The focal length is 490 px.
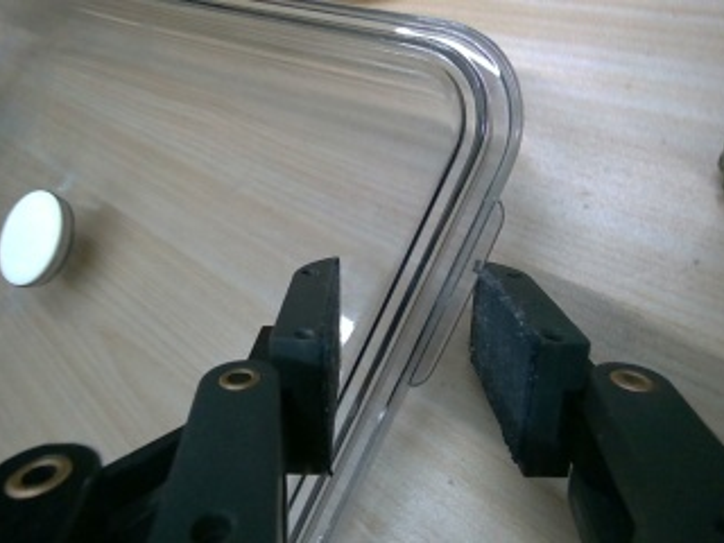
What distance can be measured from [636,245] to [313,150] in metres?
0.093

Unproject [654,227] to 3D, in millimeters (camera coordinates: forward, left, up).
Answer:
(107, -65, 10)

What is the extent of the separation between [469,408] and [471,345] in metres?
0.022

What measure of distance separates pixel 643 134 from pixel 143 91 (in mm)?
186

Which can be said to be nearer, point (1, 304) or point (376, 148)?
point (376, 148)

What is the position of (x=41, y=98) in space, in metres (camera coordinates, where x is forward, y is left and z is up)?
(0.241, 0.157, 0.085)

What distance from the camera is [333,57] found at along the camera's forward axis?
163mm

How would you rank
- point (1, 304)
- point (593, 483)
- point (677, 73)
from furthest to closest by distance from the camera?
point (1, 304), point (677, 73), point (593, 483)

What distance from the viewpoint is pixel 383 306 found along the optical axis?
0.369 ft

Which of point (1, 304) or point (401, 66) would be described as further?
point (1, 304)

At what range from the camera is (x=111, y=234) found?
18.7 centimetres

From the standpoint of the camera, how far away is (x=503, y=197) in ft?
0.389

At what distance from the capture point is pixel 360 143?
0.462 ft

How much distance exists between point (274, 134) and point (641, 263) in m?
0.115

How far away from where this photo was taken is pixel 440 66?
0.136 metres

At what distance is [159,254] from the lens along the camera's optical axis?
6.76 inches

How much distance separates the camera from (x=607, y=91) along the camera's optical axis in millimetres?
121
